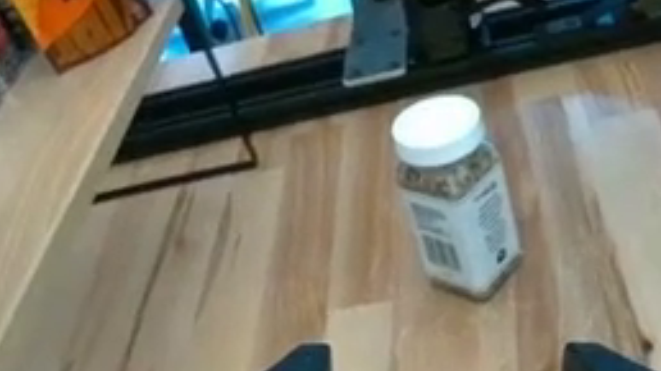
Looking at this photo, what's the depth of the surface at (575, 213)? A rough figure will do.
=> 0.49 metres
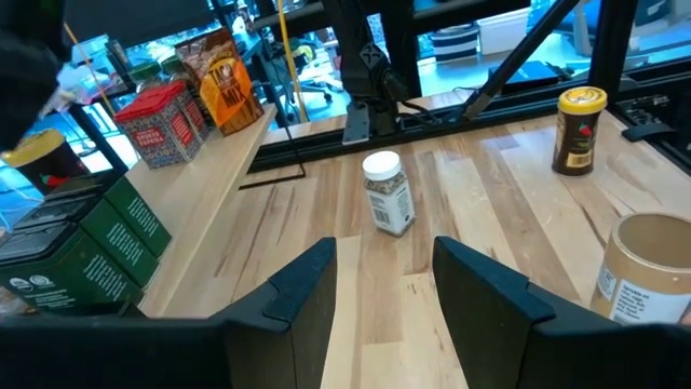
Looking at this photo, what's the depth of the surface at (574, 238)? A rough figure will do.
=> 0.39 metres
